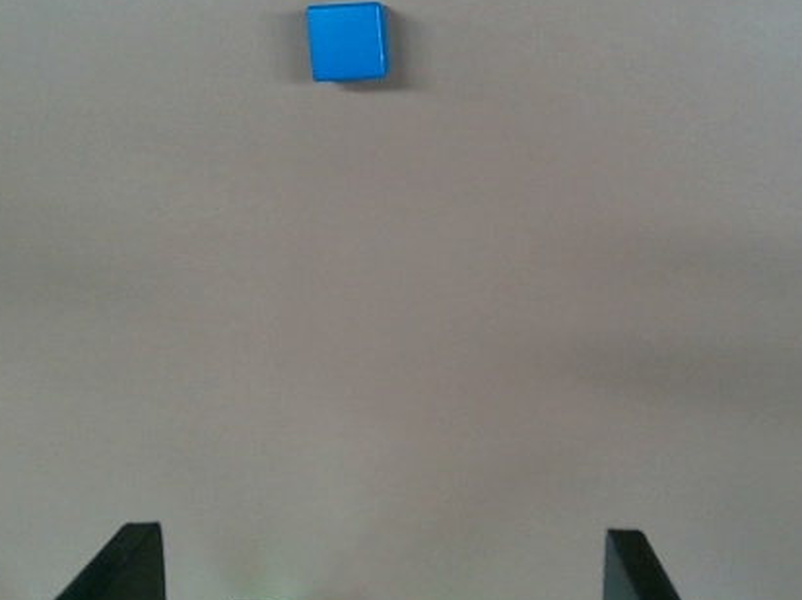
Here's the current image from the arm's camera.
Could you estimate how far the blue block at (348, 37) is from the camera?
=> 50.6cm
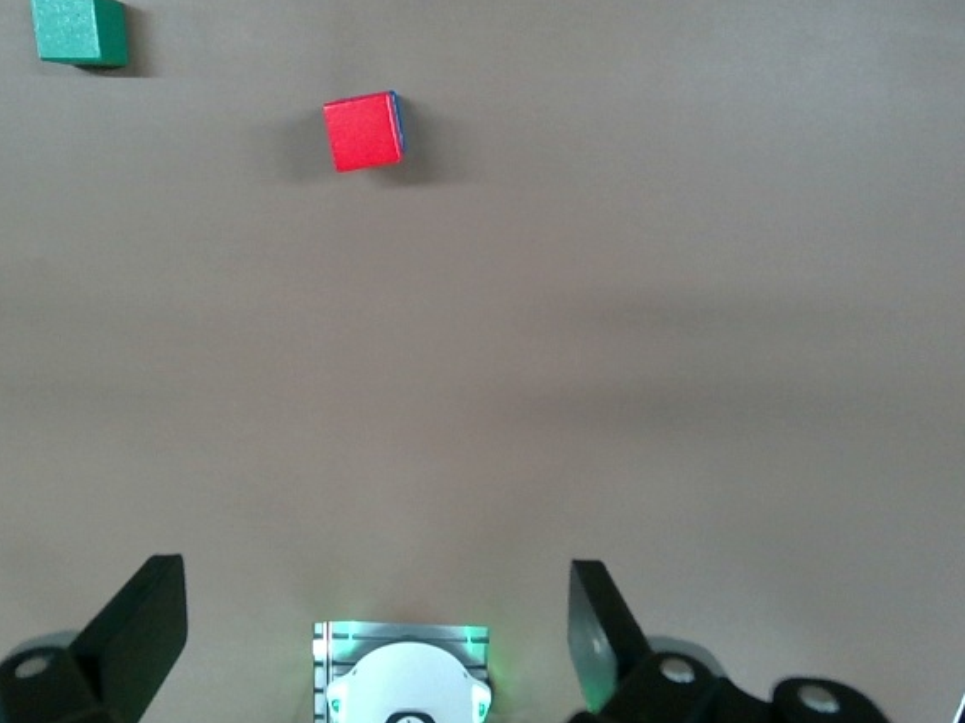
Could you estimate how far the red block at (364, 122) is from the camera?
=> 48.9cm
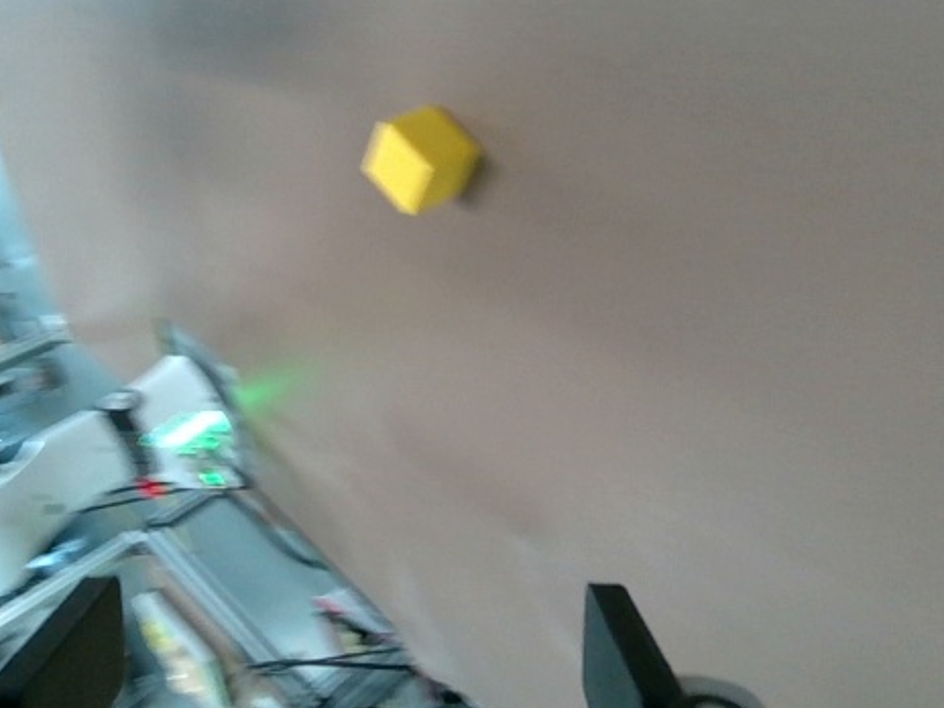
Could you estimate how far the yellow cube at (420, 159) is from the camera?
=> 52.5cm
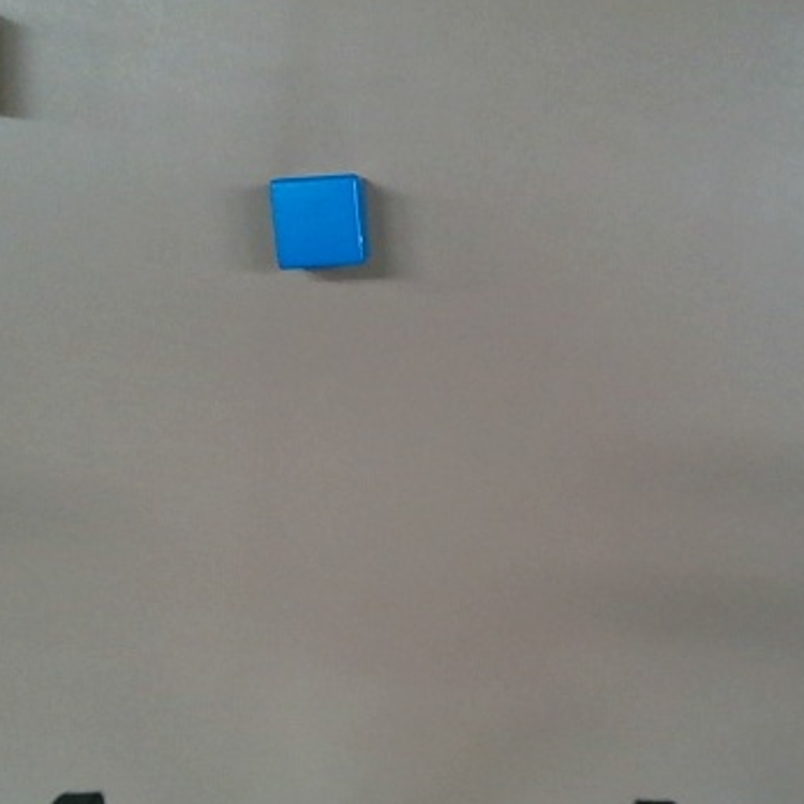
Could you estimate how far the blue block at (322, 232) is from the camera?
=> 51.0cm
